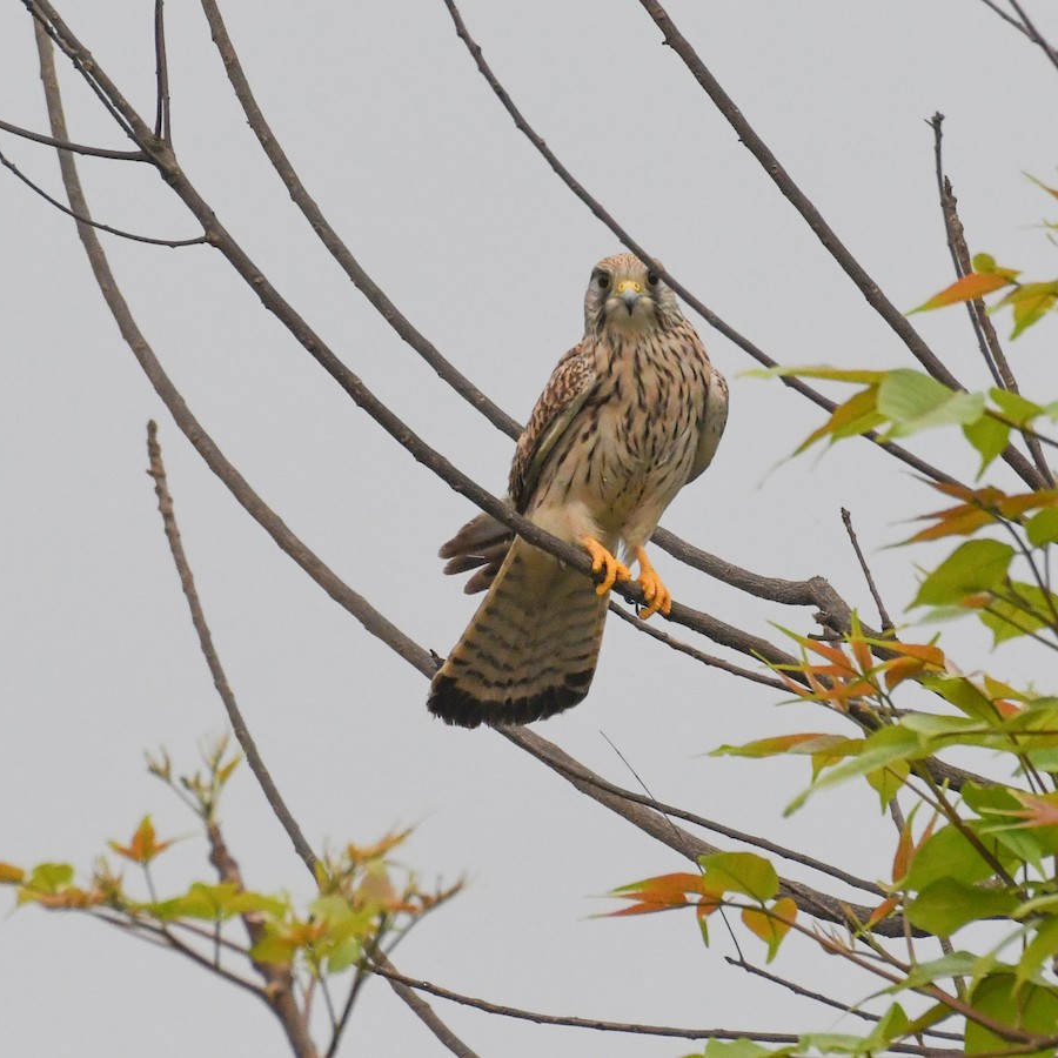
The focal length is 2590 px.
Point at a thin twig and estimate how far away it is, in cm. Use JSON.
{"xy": [866, 573], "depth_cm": 147.4}
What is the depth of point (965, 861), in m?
1.091
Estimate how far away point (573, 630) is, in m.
2.019
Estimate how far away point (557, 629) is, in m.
2.014
